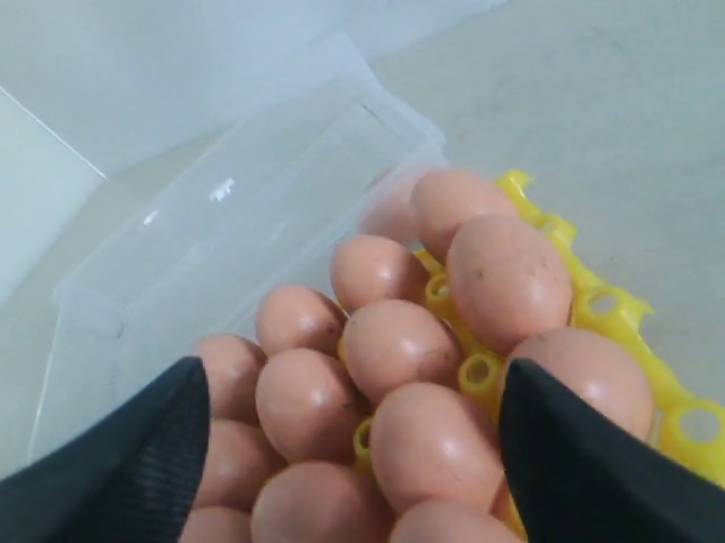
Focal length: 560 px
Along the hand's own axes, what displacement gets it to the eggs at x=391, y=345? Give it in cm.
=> right by 1.3 centimeters / down by 3.6 centimeters / forward by 8.3 centimeters
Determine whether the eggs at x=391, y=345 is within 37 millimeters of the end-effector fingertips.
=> no
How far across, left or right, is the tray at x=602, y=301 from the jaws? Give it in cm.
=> right by 8.5 centimeters
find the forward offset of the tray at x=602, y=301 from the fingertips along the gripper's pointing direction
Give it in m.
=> 0.074 meters
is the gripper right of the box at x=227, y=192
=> yes
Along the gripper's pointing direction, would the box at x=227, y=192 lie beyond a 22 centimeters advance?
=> yes
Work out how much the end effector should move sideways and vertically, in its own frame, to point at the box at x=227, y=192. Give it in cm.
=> left by 12.3 centimeters / down by 6.5 centimeters
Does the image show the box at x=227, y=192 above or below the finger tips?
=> above
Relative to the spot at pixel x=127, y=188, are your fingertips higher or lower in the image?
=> lower
